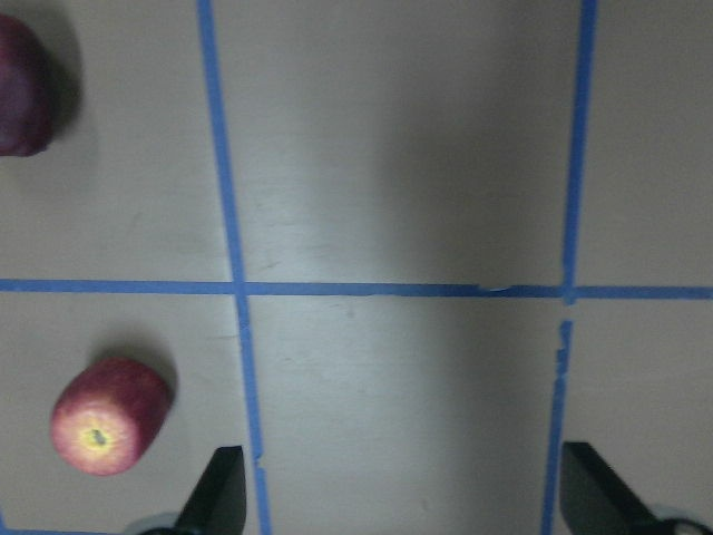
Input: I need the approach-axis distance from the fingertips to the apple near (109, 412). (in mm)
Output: 188 millimetres
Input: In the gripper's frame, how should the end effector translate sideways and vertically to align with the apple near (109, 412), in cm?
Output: Left: 18.6 centimetres, down: 6.3 centimetres
